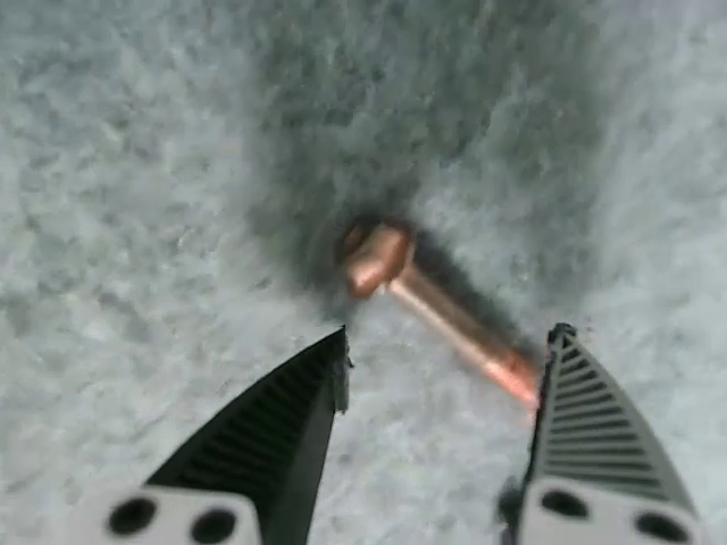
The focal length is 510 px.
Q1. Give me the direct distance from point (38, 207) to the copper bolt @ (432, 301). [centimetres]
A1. 9.0 centimetres

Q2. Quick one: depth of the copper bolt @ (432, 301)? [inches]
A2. 4.8 inches

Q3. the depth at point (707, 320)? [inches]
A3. 5.4 inches

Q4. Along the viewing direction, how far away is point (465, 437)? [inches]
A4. 5.6 inches

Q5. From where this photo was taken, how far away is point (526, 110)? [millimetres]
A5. 114 millimetres

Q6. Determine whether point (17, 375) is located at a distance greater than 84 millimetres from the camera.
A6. Yes

